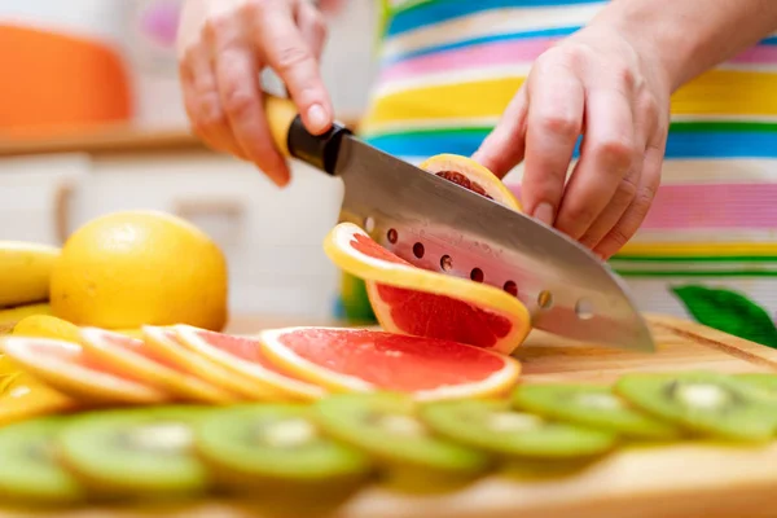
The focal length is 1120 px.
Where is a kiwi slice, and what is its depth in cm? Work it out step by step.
Pixel: (514, 430)
Edges: (421, 415), (610, 448)
Size in the image = √((610 − 421)² + (448 − 415)²) = 192 px
Physical size ≈ 5.9 cm
Distance = focal length × physical size ÷ size in the image = 1120 × 5.9 ÷ 192 = 34.4 cm
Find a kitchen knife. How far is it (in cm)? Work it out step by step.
Pixel: (466, 233)
Edges: (268, 121), (653, 342)
Size in the image = √((653 − 268)² + (342 − 121)²) = 444 px
Physical size ≈ 18.0 cm
Distance = focal length × physical size ÷ size in the image = 1120 × 18.0 ÷ 444 = 45.4 cm
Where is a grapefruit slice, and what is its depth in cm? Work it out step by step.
Pixel: (389, 363)
Edges: (262, 345), (516, 378)
Size in the image = √((516 − 262)² + (378 − 345)²) = 256 px
Physical size ≈ 9.4 cm
Distance = focal length × physical size ÷ size in the image = 1120 × 9.4 ÷ 256 = 41.1 cm
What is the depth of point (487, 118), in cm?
59.8
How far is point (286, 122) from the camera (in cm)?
54.8
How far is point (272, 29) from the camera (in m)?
0.549
